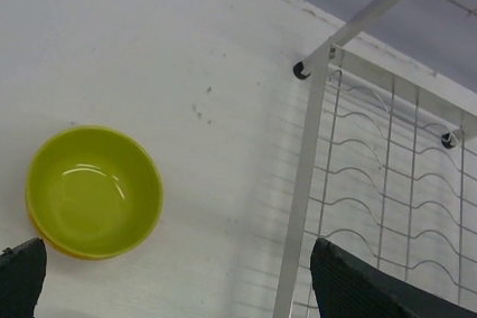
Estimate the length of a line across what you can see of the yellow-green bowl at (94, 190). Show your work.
Actual span ≈ 11.2 cm
Edges: (26, 193), (161, 193)
Span in the image = 161 − 26 = 135 px
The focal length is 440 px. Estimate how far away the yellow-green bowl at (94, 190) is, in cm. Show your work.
Distance = focal length × actual span / span in the image = 440 × 11.2 / 135 = 36.5 cm
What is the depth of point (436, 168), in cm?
57.7
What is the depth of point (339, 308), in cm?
12.1
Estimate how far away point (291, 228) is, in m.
0.444
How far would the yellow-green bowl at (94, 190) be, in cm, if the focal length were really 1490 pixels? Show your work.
Distance = focal length × actual span / span in the image = 1490 × 11.2 / 135 = 123.6 cm
